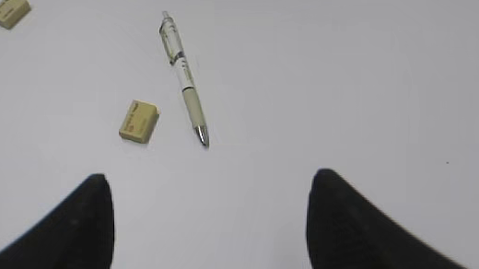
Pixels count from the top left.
1. Forward distance along the gripper's axis, fingertips to the eraser?
(1) 34.7 cm
(2) 23.6 cm
(3) 51.1 cm
(4) 75.2 cm
2
2. The gripper must shift which way to line up with the eraser, left or right?
(1) left
(2) right
1
3. Where along the depth axis is the pen, counting from the camera?
(1) 57.2 cm
(2) 39.5 cm
(3) 82.9 cm
2
4. Within 4.6 cm, is the end effector aimed at the pen?
(1) Yes
(2) No
2
